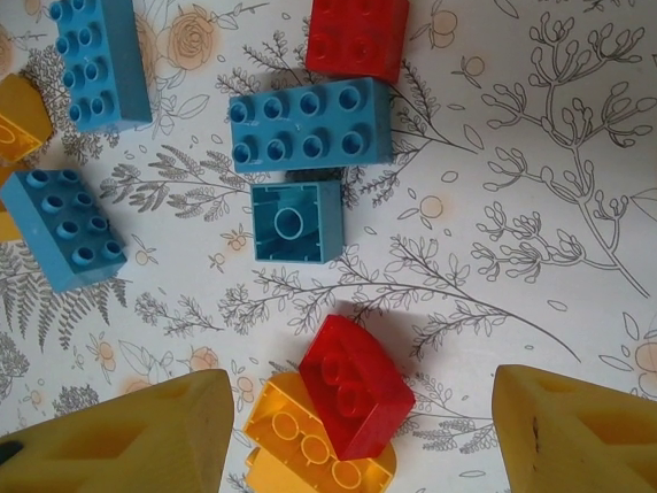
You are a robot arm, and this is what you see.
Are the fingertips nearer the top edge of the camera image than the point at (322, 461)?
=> yes
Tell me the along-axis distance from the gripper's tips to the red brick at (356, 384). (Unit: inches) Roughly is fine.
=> 2
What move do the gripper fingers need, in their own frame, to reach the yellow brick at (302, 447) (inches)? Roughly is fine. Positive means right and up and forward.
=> (-1, -4, 2)
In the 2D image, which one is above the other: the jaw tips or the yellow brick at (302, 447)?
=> the jaw tips
